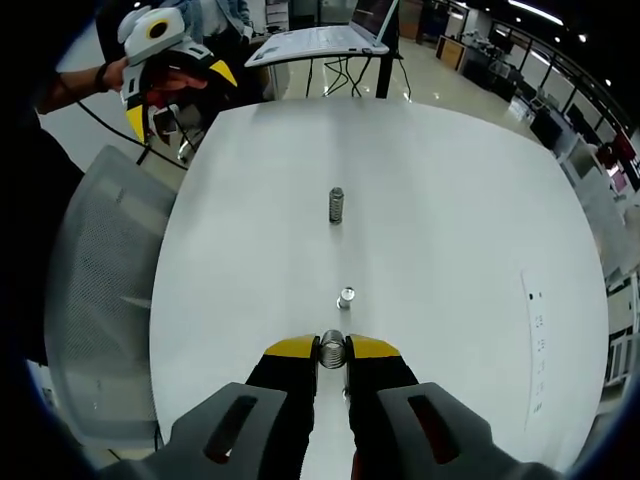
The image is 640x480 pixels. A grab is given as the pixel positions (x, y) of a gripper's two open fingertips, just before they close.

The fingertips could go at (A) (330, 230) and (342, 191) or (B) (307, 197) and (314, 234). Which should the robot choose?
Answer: A

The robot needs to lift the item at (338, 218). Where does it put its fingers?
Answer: [[319, 208], [352, 210]]

